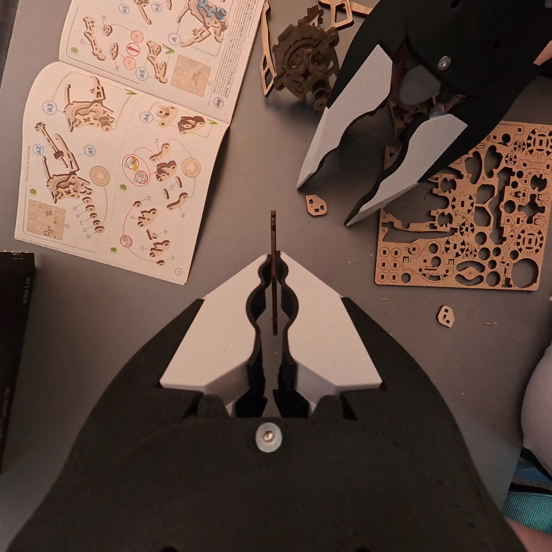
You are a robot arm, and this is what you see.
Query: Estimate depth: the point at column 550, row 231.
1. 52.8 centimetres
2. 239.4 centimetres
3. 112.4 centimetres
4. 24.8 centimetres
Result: 4
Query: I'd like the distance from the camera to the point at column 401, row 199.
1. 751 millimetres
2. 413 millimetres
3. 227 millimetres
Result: 3
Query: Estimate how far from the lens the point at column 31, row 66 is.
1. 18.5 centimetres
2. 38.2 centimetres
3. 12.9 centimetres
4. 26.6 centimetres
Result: 1
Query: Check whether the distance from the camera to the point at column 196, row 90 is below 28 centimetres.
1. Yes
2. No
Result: 1
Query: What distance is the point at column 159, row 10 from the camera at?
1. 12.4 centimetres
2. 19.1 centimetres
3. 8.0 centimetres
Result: 2
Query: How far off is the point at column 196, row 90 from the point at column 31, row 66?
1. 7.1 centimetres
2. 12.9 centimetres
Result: 2
